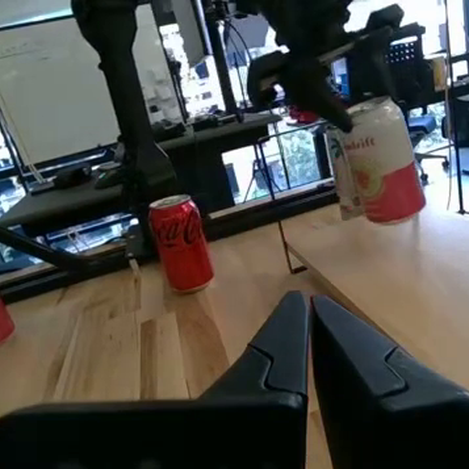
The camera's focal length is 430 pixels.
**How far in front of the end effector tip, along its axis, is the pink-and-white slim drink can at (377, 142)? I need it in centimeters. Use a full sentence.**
Counting only the direction the gripper points, the pink-and-white slim drink can at (377, 142) is ahead of the jaw tips by 34.8 cm.

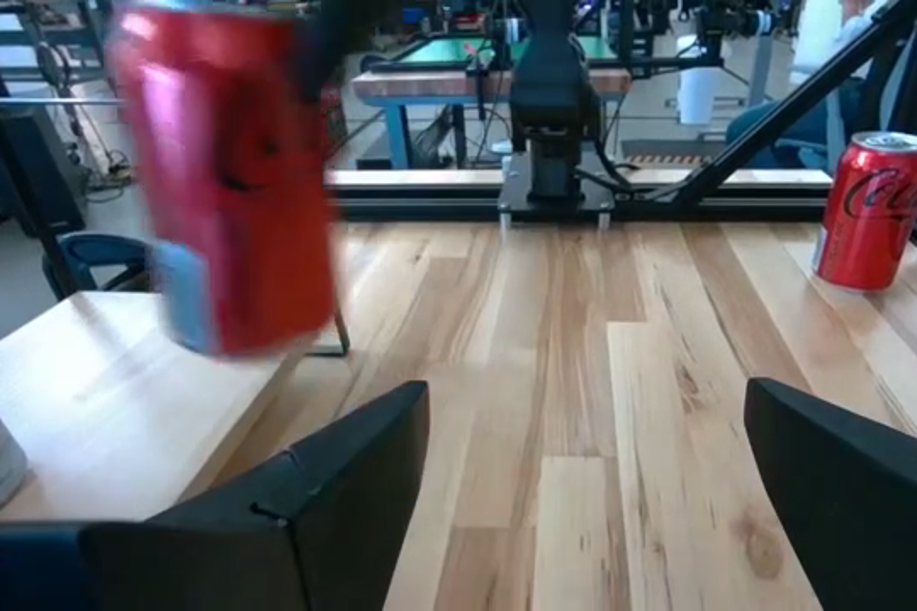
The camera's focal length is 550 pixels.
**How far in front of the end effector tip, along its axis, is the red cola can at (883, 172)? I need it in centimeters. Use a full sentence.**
Counting only the direction the gripper points, the red cola can at (883, 172) is ahead of the jaw tips by 33.2 cm.

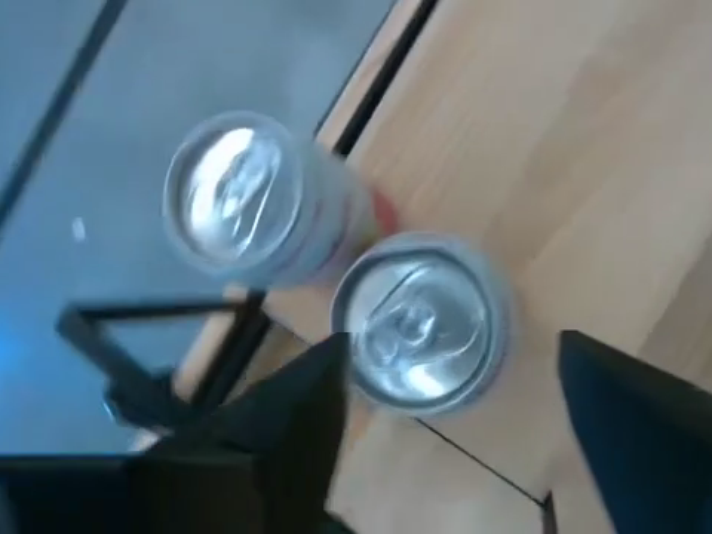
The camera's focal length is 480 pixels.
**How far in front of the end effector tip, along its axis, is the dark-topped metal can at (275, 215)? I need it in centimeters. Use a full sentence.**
Counting only the direction the gripper points, the dark-topped metal can at (275, 215) is ahead of the jaw tips by 5.9 cm.

